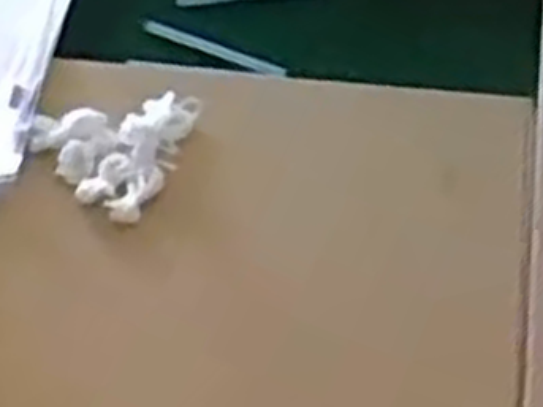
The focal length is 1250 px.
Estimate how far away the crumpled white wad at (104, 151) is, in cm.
58.1
